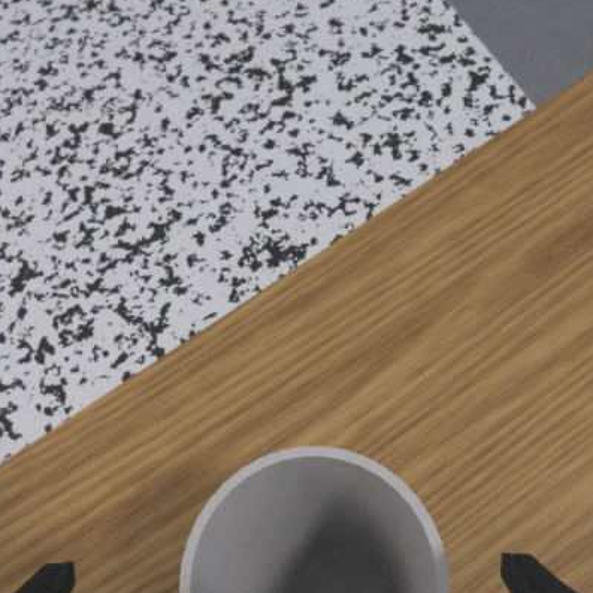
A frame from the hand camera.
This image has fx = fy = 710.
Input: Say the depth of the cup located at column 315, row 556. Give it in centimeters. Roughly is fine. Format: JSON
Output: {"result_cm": 28}
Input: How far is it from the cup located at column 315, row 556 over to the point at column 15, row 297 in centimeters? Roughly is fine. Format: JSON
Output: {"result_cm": 20}
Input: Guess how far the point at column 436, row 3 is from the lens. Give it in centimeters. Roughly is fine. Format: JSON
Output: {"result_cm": 42}
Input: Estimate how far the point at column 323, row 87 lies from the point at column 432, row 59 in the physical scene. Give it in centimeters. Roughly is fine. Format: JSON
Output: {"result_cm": 6}
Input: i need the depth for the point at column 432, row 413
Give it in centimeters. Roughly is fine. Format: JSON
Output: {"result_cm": 31}
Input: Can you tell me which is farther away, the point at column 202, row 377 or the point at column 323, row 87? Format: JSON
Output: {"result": "point at column 323, row 87"}
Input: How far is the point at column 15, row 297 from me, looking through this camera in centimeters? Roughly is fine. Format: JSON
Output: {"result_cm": 37}
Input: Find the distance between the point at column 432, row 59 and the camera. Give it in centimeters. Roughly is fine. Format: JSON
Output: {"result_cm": 40}
